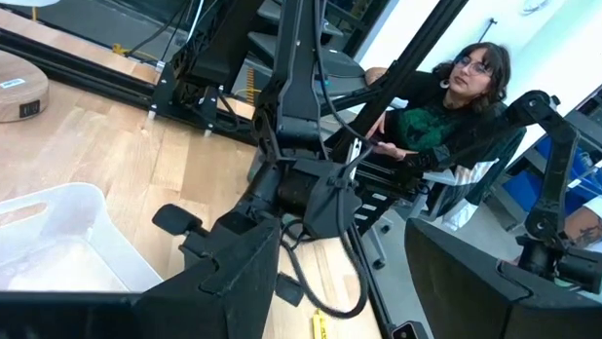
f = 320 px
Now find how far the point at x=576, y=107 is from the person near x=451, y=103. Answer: approx 245.5 centimeters
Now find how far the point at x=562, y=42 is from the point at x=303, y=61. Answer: approx 316.5 centimeters
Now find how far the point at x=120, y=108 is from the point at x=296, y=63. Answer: approx 39.0 centimeters
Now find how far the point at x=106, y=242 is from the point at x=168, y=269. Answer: approx 8.1 centimeters
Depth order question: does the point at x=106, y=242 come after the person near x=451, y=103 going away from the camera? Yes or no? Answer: no
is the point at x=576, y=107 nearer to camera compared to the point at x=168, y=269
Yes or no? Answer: no
